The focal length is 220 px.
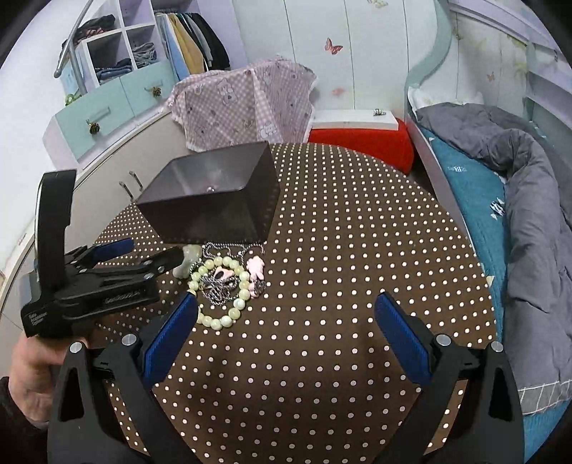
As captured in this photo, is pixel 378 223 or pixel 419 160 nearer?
pixel 378 223

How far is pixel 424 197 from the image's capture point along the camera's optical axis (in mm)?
221

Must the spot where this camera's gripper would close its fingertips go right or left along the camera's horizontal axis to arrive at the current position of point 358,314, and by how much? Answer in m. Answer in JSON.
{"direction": "right", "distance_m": 0.054}

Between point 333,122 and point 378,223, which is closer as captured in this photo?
point 378,223

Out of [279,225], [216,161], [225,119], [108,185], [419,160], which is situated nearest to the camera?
[279,225]

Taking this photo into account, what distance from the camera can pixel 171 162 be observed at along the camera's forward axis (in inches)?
10.26

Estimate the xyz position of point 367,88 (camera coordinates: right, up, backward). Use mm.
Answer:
(574, 1003, -1213)

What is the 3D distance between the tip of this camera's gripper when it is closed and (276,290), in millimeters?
53

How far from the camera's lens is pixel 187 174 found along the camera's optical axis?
0.28 m

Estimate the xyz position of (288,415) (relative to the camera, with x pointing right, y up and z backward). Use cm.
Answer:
(0.2, -12.0, -10.9)

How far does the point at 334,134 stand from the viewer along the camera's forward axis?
123.1 centimetres

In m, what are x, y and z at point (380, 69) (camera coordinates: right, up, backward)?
(0.645, 1.100, -1.076)

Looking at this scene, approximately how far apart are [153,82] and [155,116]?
0.768 feet

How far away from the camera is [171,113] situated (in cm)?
87.8

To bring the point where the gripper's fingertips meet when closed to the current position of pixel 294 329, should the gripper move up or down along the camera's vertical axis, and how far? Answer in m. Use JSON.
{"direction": "down", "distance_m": 0.036}

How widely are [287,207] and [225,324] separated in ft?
0.47

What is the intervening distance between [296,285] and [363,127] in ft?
4.27

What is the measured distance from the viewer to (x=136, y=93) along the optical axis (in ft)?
2.37

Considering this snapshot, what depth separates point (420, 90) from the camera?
1.03 meters

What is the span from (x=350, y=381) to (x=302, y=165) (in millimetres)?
269

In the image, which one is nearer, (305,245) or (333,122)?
(305,245)

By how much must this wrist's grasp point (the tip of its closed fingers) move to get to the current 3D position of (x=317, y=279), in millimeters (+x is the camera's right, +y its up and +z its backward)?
(26, -2, -51)

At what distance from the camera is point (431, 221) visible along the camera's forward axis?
0.642 feet

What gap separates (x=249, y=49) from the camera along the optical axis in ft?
3.81

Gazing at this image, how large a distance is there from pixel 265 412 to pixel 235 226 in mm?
161

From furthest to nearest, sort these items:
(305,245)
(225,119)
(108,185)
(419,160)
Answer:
1. (419,160)
2. (225,119)
3. (108,185)
4. (305,245)

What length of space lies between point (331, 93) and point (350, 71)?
0.23m
